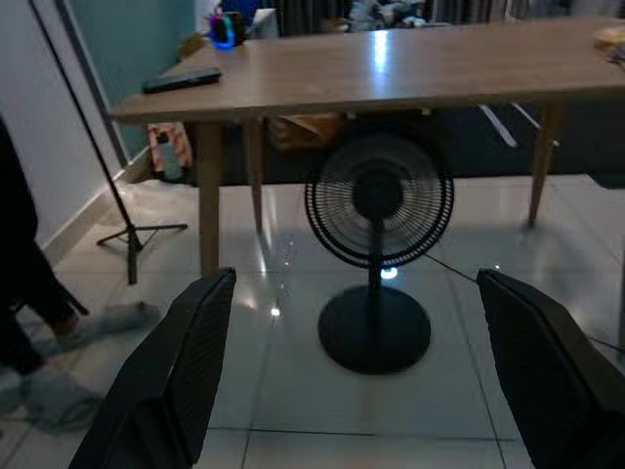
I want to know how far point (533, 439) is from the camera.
8.5 centimeters.
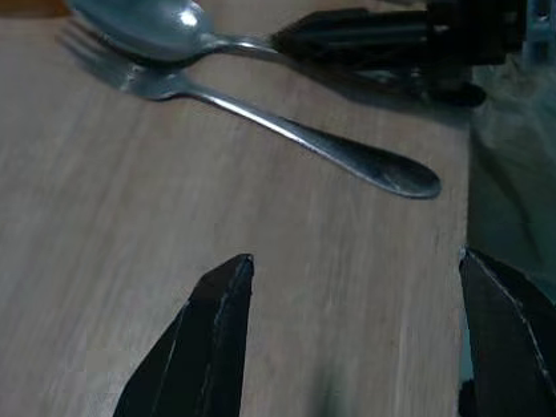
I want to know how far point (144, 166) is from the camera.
21.1 centimeters.
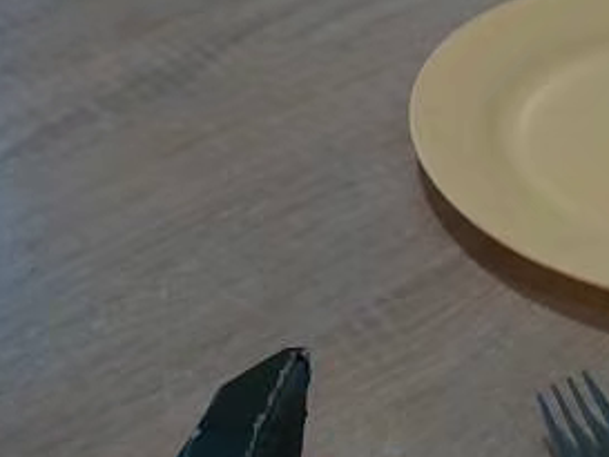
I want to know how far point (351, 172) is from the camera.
33.9 centimeters.
